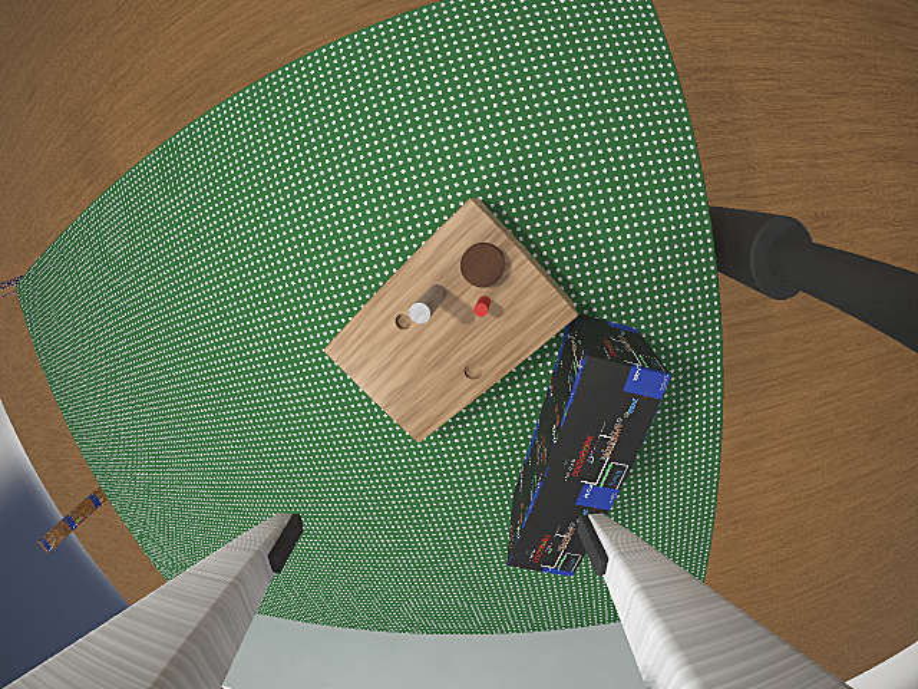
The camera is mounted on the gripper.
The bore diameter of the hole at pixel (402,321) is 1.6 cm.
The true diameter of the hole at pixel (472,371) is 1.7 cm.
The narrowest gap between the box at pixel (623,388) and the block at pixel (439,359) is 0.6 cm.
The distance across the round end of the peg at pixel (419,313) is 1.7 cm.
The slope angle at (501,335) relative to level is 0°.
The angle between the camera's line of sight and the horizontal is 68°.
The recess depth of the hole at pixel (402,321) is 0.7 cm.
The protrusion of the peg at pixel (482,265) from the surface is 1.1 cm.
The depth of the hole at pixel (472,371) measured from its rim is 0.5 cm.
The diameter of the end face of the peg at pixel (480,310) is 1.2 cm.
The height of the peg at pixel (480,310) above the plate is 2.6 cm.
